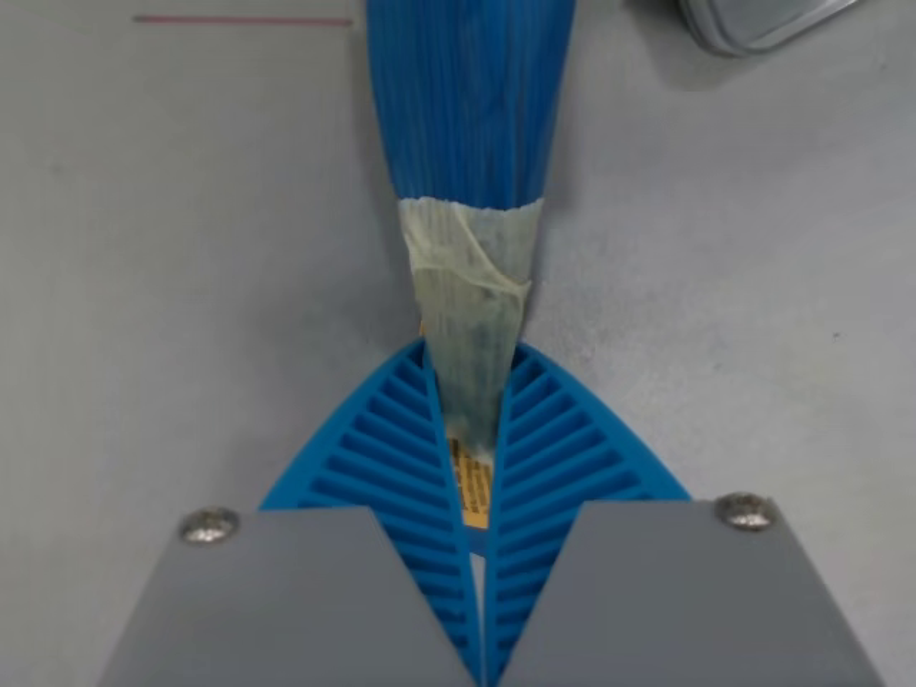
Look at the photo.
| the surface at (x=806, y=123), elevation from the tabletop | 0 millimeters |
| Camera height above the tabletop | 195 millimeters |
